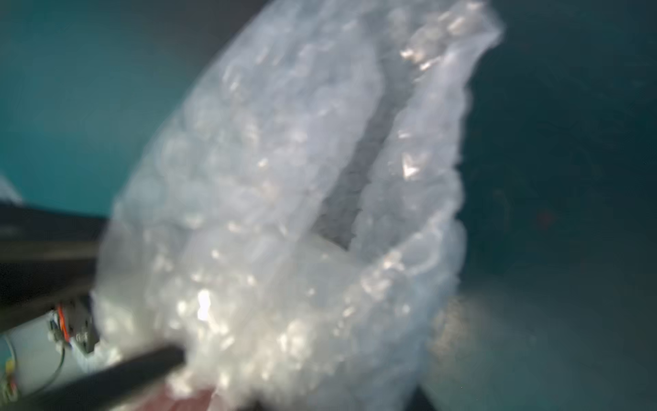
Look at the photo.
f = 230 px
Checking: how far is point (459,374) from my camera right now? A rough figure will do. -> Around 118 mm.
Tell me the distance between the camera and point (83,34). A rough figure will do. -> I'd say 219 mm.
Distance of point (283,348) relative to point (278,389)? A rough figure will do. -> Just about 9 mm.
the depth at point (194,13)? A rough figure will do. -> 158 mm from the camera.
Please estimate how far point (194,13) lies from point (83,34). A rough figure will do. -> Looks like 156 mm.
How much further away from here is point (538,140) than point (283,348)? A rough figure will do. -> 28 mm farther.
How far away from the viewer does point (278,389) sit? A rough figure will do. -> Estimated at 60 mm.
